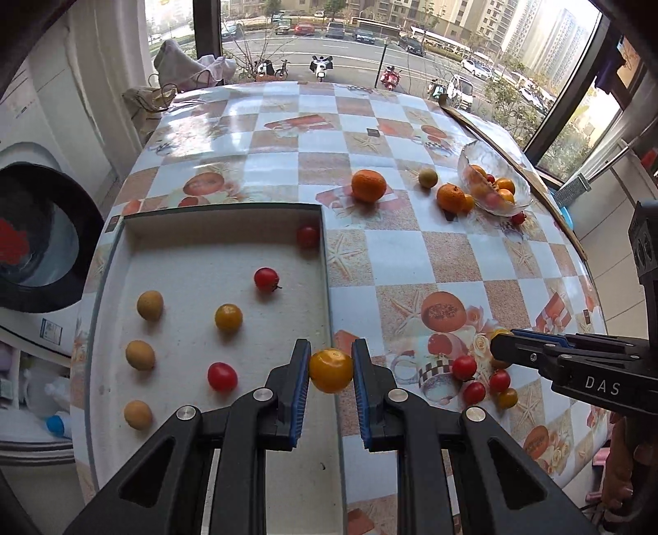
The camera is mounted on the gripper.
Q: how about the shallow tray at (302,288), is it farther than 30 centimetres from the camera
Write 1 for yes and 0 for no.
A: 0
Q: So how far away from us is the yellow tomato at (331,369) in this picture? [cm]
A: 10.4 centimetres
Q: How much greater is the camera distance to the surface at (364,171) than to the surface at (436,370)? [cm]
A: 5.1 centimetres
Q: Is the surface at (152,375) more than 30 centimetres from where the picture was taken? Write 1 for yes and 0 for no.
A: 0
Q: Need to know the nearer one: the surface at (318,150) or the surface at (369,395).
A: the surface at (369,395)
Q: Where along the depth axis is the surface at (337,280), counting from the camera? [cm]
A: 22.8 centimetres
